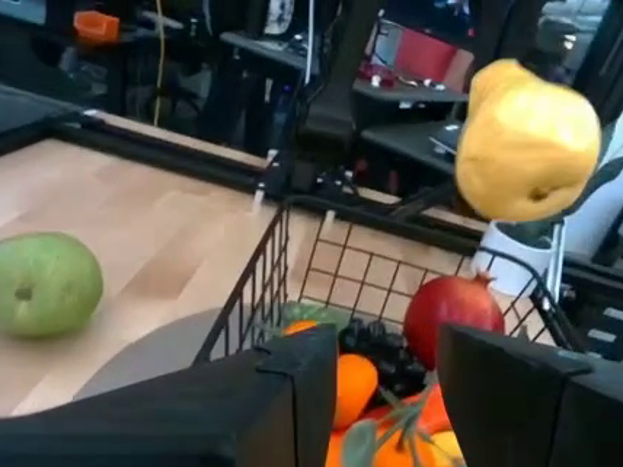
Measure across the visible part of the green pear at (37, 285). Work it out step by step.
Actual size ≈ 7.8 cm
Endpoints: (37, 232), (37, 338)
Size in pixels = 338 - 232 = 106 px
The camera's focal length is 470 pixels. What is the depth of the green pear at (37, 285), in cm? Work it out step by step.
Distance = focal length * actual size / size in pixels = 470 * 7.8 / 106 = 34.6 cm
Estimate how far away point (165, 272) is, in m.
0.476
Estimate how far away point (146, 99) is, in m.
2.298
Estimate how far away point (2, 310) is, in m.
0.329
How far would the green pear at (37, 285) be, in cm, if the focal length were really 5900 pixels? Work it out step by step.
Distance = focal length * actual size / size in pixels = 5900 * 7.8 / 106 = 434.2 cm
